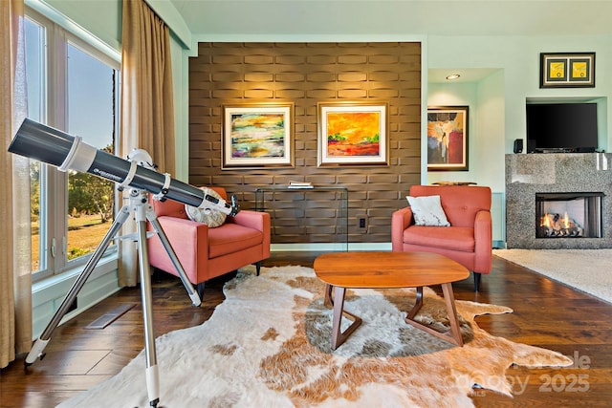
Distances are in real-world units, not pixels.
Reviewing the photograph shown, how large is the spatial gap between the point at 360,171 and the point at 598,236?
316 cm

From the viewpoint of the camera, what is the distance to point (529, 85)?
12.1 feet

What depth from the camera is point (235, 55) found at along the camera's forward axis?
3553mm

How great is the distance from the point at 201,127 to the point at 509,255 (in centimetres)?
406

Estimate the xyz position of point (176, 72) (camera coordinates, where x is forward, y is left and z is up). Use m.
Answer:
(3.40, 1.57, 1.60)

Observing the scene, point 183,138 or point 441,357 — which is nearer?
point 441,357

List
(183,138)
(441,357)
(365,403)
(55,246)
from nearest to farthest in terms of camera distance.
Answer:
(365,403)
(441,357)
(55,246)
(183,138)

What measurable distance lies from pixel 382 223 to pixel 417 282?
232 centimetres

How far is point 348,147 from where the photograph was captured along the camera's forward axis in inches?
141

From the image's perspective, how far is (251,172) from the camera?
142 inches

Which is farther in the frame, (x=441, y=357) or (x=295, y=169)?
(x=295, y=169)

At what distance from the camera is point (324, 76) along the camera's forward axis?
3580 millimetres

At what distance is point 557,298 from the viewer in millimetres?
2055

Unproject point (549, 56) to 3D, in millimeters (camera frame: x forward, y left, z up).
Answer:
(3658, -3177, 1923)

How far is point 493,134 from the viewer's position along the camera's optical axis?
12.5ft

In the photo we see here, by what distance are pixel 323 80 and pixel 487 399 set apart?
3.45 m

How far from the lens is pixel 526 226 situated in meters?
3.61

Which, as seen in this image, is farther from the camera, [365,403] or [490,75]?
[490,75]

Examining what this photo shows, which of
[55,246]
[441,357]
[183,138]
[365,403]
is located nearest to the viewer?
[365,403]

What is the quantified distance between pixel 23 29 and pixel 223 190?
190 centimetres

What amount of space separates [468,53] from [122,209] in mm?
4273

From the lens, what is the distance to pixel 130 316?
1.82m

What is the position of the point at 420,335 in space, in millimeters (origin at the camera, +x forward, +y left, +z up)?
(1515, -618, -713)
